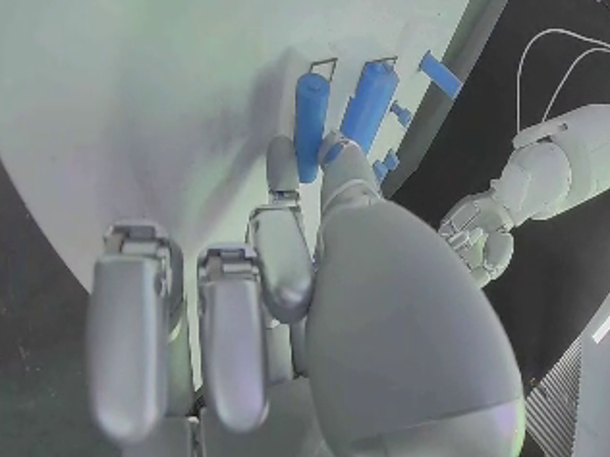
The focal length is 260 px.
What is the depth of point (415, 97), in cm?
30.7
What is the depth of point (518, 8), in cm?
48.8
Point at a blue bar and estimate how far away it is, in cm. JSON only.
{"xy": [441, 76], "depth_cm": 22.1}
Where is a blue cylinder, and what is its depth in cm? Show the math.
Pixel: (367, 107)
Opposite edges: (351, 97), (385, 112)
Span in the image = √((385 − 351)² + (112 − 97)²) = 37 px
Physical span ≈ 2.2 cm
Distance = focal length × physical span ÷ span in the image = 260 × 2.2 ÷ 37 = 15.5 cm
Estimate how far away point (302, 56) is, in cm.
11.7
